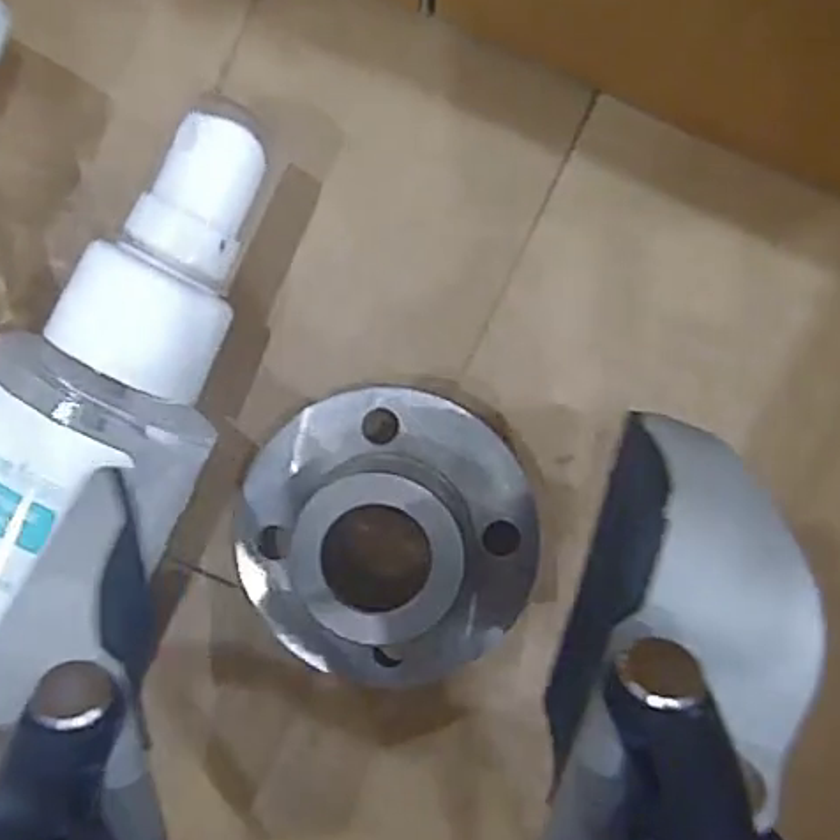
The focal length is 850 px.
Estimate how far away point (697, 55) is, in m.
0.116
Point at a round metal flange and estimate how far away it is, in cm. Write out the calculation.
Position in the image: (390, 549)
Edge pixels: (237, 536), (539, 536)
Size in pixels = 539 - 237 = 302 px
Physical size: about 5.4 cm
Depth = focal length * physical size / size in pixels = 850 * 5.4 / 302 = 15.2 cm
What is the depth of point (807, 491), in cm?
15.3
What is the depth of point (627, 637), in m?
0.086
